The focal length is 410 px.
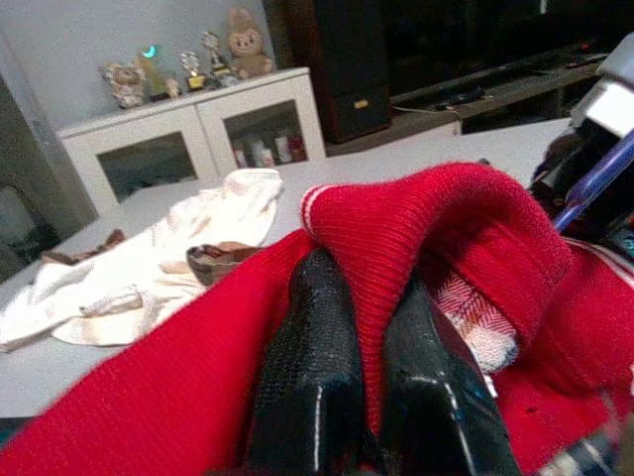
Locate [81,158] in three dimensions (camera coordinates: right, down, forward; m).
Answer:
(-0.613, -0.208, 1.030)

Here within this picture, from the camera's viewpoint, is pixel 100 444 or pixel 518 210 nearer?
pixel 100 444

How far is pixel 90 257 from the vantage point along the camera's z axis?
64.6 centimetres

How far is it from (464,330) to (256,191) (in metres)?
0.664

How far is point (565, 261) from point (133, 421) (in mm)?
93

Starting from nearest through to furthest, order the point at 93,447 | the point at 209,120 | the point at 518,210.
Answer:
the point at 93,447 < the point at 518,210 < the point at 209,120

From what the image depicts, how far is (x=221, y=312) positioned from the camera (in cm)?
7.9

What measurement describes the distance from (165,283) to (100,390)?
1.525ft

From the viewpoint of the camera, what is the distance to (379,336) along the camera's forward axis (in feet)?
0.211

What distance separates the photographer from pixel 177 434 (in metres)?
0.062

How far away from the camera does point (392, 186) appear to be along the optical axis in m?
0.075

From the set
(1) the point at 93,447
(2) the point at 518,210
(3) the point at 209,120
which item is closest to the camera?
(1) the point at 93,447

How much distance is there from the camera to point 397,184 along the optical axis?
0.244 feet

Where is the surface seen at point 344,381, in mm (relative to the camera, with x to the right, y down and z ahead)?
(4, 20, 56)

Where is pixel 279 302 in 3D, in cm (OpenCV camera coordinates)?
(-0.9, 1.4, 8.9)

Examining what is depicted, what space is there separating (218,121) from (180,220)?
20.66 inches

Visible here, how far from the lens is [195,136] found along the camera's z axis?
3.679 feet

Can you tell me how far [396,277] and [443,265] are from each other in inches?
1.34

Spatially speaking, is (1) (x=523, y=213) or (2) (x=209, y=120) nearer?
(1) (x=523, y=213)

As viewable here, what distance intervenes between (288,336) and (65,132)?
116.8 cm

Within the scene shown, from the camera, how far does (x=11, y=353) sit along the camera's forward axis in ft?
1.541

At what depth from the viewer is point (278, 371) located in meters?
0.063

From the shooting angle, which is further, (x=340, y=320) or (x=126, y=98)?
(x=126, y=98)
